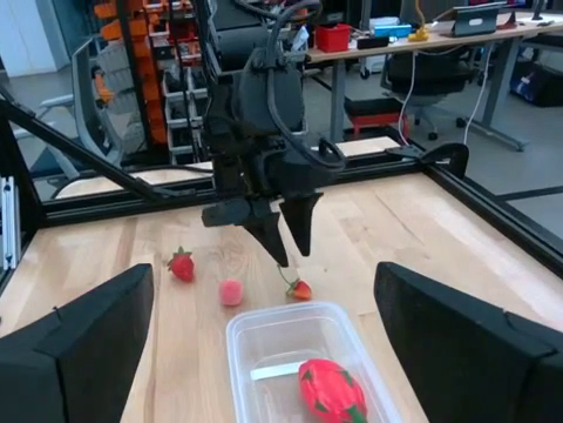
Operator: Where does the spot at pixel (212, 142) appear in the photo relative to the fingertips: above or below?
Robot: above
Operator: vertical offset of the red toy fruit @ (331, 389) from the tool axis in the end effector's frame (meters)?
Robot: 0.19 m down
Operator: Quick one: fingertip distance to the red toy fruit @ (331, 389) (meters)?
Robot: 0.25 m
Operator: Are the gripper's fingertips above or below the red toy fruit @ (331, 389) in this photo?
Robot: above
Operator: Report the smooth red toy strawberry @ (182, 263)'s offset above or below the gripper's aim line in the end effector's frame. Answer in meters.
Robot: 0.19 m down
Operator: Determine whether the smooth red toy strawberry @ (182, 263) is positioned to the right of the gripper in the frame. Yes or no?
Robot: no
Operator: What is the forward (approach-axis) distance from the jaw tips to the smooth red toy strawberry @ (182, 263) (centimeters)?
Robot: 36 cm
